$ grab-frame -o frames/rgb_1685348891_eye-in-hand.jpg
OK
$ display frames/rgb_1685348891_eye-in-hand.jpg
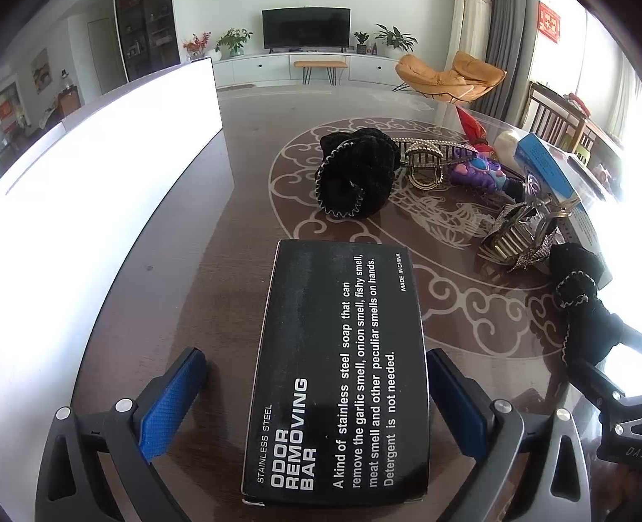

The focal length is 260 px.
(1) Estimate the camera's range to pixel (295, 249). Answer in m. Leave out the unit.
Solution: 0.109
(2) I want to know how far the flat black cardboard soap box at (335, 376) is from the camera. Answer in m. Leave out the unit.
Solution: 0.077
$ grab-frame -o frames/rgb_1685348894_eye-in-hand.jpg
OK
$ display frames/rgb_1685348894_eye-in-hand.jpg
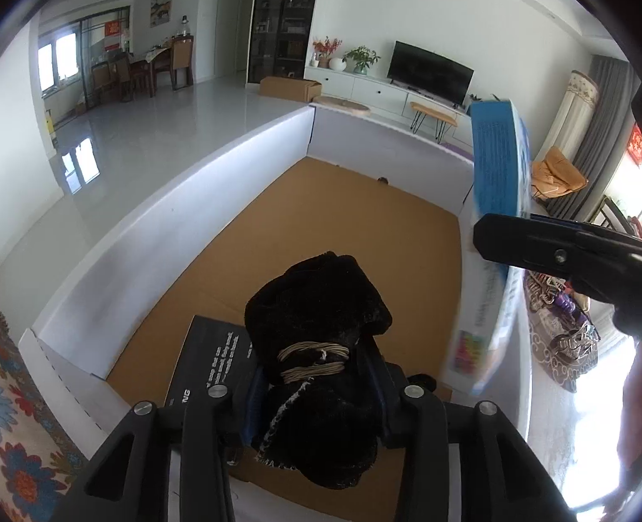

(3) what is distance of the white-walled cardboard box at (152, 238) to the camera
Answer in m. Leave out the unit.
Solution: 0.183
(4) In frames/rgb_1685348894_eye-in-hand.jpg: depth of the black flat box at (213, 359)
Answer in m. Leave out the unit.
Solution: 0.176
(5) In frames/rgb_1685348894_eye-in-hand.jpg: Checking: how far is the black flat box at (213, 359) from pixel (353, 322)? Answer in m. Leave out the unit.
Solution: 0.134
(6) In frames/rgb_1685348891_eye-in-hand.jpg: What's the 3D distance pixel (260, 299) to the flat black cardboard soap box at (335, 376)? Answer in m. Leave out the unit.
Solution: 0.069
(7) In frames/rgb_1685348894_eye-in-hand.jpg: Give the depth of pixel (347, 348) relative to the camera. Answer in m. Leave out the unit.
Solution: 0.101
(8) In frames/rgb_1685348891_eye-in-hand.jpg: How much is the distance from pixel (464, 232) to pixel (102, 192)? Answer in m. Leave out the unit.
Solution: 0.253
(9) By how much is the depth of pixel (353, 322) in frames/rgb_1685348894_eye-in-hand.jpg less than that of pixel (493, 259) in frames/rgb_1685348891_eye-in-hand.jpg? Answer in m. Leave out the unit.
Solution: 0.056
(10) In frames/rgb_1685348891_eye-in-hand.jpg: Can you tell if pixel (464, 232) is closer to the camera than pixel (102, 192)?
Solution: No
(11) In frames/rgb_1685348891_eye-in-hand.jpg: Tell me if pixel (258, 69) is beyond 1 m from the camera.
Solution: Yes
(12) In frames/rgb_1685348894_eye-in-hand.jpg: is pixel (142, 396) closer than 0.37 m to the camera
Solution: Yes
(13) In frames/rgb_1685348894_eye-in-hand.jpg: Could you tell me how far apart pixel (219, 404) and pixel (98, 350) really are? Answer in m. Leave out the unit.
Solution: 0.168
